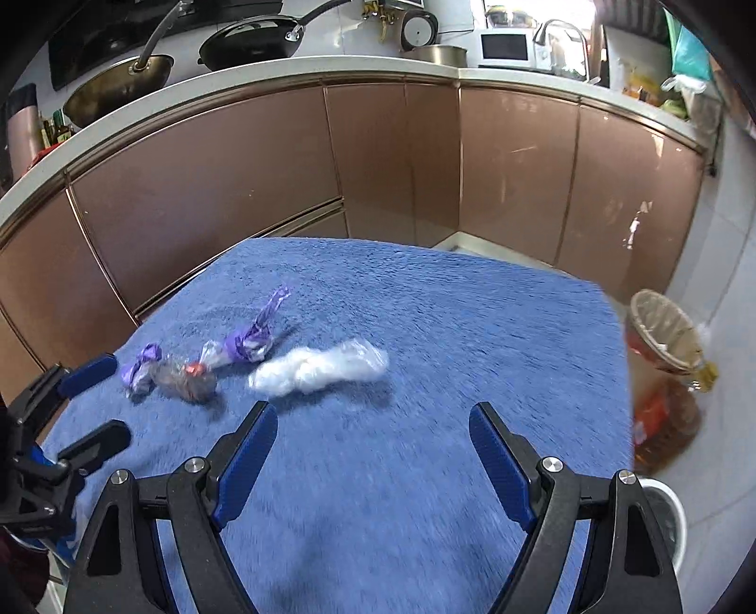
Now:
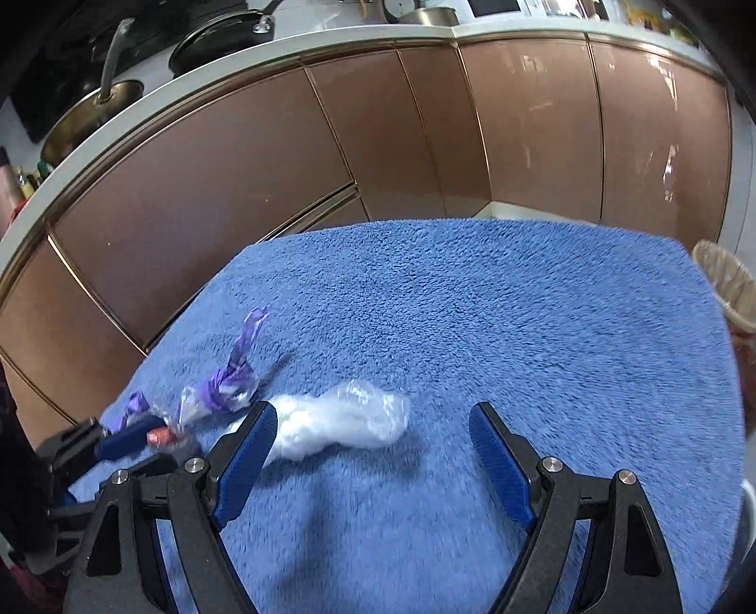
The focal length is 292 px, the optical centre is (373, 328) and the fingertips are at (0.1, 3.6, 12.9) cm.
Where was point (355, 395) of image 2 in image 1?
[357, 349]
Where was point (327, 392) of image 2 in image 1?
[332, 348]
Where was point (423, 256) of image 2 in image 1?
[398, 272]
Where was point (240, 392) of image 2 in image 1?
[260, 347]
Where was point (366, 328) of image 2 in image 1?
[355, 315]
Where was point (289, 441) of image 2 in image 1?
[306, 377]
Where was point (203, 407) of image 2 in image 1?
[226, 357]
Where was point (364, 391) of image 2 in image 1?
[362, 346]
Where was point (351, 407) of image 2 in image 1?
[353, 355]
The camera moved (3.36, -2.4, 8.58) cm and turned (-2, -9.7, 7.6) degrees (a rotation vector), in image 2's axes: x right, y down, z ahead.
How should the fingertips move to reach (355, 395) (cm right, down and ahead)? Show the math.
In image 1: (357, 349)
Lens distortion: small
With the camera's turn undone = (357, 349) rotated by (2, 9.7, -7.6) degrees = (409, 338)
Disparity in y = 338 - 395 = -57 px
Pixels from centre = 338 - 328 = 10 px
Depth = (focal length * move down - pixels from centre * move ahead) / disparity = (292 * (-2.4) - 10 * 8.58) / (-57) = (-700.8 - 85.8) / (-57) = -786.6 / (-57) = 13.8 cm
Right of the camera = (x - centre x) * depth / focal length = (355 - 373) * 13.8 / 292 = -0.9 cm
Down from the camera = (y - centre y) * depth / focal length = (395 - 328) * 13.8 / 292 = 3.2 cm
From the fingertips = (right, down, depth) - fingertips = (-0.9, 3.2, 13.8) - (0.1, 3.6, 12.9) = (-1.0, -0.4, 0.9) cm
If I closed now, would that point be between the fingertips? maybe
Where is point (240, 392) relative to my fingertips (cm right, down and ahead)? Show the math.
In image 1: (260, 347)
Lens distortion: small
With the camera's turn undone = (260, 347) rotated by (2, 9.7, -7.6) degrees = (316, 347)
Disparity in x = 316 - 240 = 76 px
Pixels from centre = 316 - 373 = -57 px
Depth = (focal length * move right - pixels from centre * move ahead) / disparity = (292 * 3.36 - (-57) * 8.58) / 76 = (981.12 - (-489.06)) / 76 = 1470.18 / 76 = 19.3 cm
Right of the camera ≈ -9.6 cm
Down from the camera ≈ 4.6 cm
From the fingertips = (right, down, depth) - fingertips = (-9.6, 4.6, 19.3) - (0.1, 3.6, 12.9) = (-9.7, 1.0, 6.4) cm
If I closed now, would that point be between the fingertips? no
